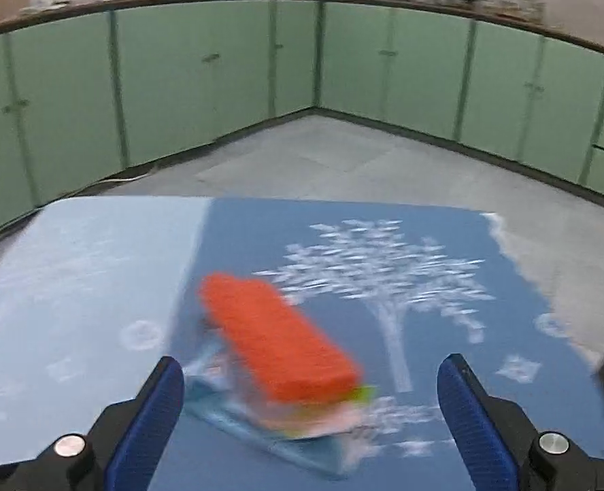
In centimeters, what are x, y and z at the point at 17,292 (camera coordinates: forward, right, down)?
(32.2, -26.6, 4.3)

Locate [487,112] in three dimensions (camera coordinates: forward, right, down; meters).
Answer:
(1.872, 0.928, -0.670)

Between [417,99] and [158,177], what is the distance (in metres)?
1.382

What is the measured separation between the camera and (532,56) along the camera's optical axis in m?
1.594

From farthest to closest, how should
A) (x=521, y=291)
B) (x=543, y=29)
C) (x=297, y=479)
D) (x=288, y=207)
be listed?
(x=543, y=29) > (x=288, y=207) > (x=521, y=291) > (x=297, y=479)

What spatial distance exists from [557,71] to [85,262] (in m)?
2.007

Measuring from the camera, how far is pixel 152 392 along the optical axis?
0.092 meters

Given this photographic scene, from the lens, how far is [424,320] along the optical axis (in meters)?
0.320

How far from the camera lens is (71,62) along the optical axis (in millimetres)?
1223

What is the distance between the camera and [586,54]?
4.647 feet

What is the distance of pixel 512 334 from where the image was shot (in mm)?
302

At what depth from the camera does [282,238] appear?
16.20 inches

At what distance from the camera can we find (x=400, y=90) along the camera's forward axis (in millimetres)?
2122

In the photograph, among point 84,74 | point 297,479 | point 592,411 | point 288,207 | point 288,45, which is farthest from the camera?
point 288,45

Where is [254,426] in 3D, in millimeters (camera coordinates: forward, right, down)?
(236, -30, 110)

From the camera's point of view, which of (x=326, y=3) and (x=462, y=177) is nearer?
(x=462, y=177)

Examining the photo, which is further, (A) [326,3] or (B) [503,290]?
(A) [326,3]

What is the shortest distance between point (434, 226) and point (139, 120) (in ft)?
4.839

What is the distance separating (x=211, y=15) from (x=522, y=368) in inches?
72.03

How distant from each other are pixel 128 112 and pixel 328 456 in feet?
5.287

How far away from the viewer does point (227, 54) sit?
5.850 feet

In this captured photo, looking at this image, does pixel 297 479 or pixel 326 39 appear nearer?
pixel 297 479

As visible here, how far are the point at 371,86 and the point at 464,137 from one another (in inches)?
23.87
